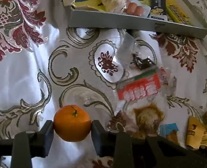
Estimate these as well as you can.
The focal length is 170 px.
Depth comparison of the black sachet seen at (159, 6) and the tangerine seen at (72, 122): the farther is the black sachet.
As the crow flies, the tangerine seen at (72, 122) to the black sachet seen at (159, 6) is 0.354 meters.
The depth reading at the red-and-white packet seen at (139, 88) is 0.258 meters.
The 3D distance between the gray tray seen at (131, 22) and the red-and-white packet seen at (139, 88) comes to 0.115 meters.
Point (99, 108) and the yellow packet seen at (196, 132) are 0.169 meters apart.
